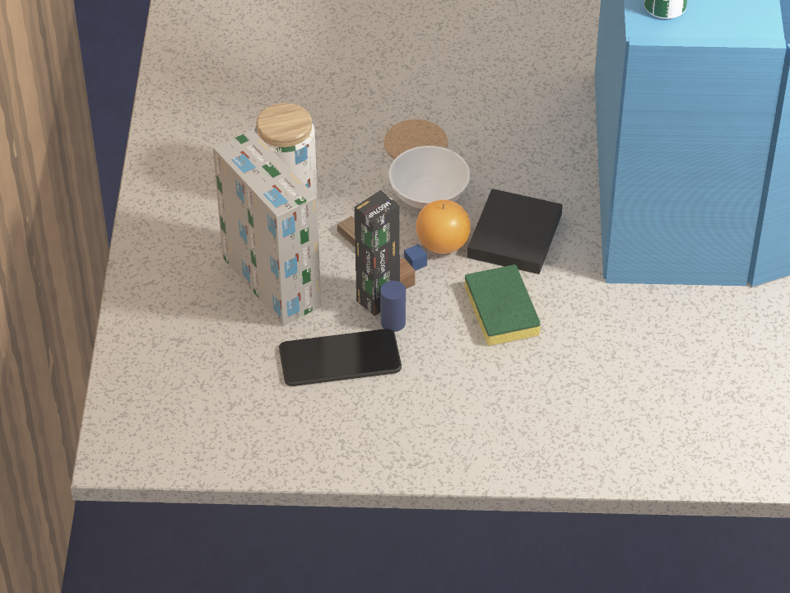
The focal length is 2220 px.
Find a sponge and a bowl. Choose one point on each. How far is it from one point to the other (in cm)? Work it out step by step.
Sponge: pixel (502, 305), depth: about 299.6 cm
Bowl: pixel (429, 175), depth: about 319.1 cm
Gap across the image: about 20.8 cm
Depth gap = 319.1 - 299.6 = 19.5 cm
Distance = sqrt(gap across the image^2 + depth gap^2) = sqrt(20.8^2 + 19.5^2) = 28.5 cm
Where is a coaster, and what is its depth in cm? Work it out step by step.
Location: (413, 137)
Opposite edges: (384, 143), (442, 130)
Span in the image = sqrt((442 - 384)^2 + (143 - 130)^2) = 59 px
Real span: about 8.8 cm
Depth = focal length * real span / span in the image = 2220 * 8.8 / 59 = 331.1 cm
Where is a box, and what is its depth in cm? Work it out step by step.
Location: (268, 226)
Opposite edges: (261, 140), (277, 319)
Span in the image = sqrt((277 - 261)^2 + (319 - 140)^2) = 180 px
Real span: about 24.7 cm
Depth = focal length * real span / span in the image = 2220 * 24.7 / 180 = 304.6 cm
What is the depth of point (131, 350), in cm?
297.8
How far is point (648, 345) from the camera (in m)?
2.98
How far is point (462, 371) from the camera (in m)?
2.95
